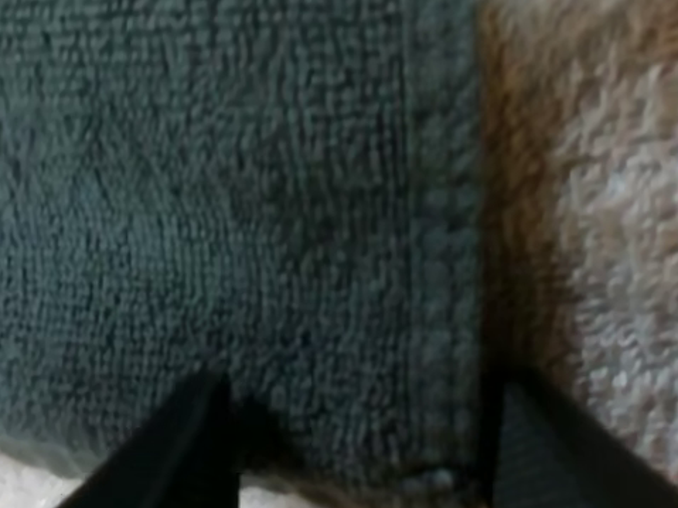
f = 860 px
Input: Please give distance of the spot at <330, 309> from the spot at <200, 75>.
A) 37 mm
B) 188 mm
C) 109 mm
D) 63 mm
Output: A
Input: Estimate the true distance between the spot at <572, 50> and the spot at <230, 60>.
A) 25 mm
B) 77 mm
C) 44 mm
D) 15 mm
Output: C
Input: From this vantage point, how far off is the spot at <230, 60>?
A) 116 mm
B) 55 mm
Output: A
Input: Estimate how far from the lens the spot at <330, 309> is.
A) 119 mm
B) 71 mm
Output: A
Input: Say the depth of the spot at <581, 203>.
A) 278 mm
B) 175 mm
C) 110 mm
Output: C
